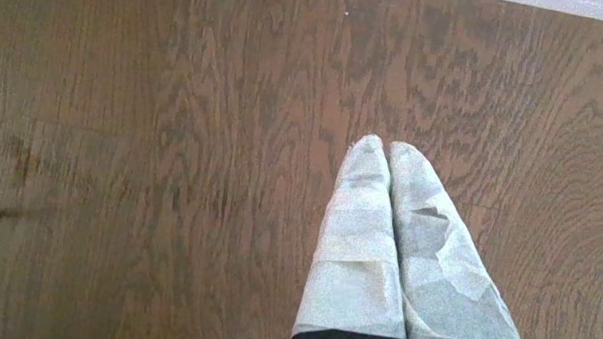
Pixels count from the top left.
Prompt: How far back from the lens is the spot at pixel [490, 69]? A rough figure will do.
Response: 532 mm.

Prompt: How far away from the viewer does the spot at pixel [81, 6] sit? A rough figure will do.
Response: 557 mm.

Prompt: What's the distance to the spot at pixel [558, 33] from the camera position? A rough figure will do.
Response: 527 mm.

Prompt: the depth at the spot at pixel [220, 334]? A rough figure will do.
Response: 554 mm.

